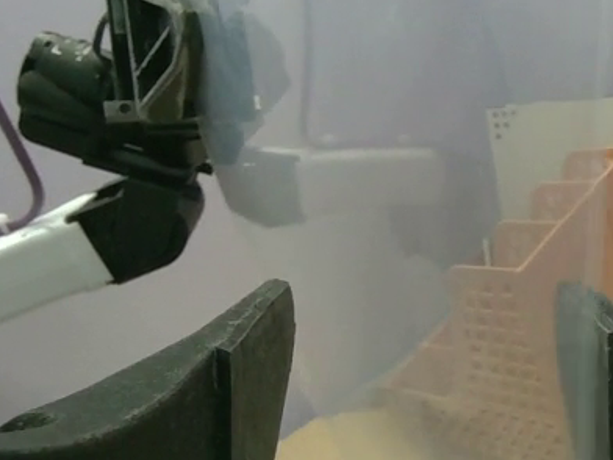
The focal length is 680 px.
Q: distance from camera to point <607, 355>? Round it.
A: About 0.10 m.
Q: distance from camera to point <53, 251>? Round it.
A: About 0.49 m.
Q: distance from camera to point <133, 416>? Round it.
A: About 0.08 m.
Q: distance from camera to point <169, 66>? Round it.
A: About 0.36 m.
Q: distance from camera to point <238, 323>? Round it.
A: About 0.12 m.
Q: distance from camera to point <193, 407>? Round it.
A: About 0.09 m.
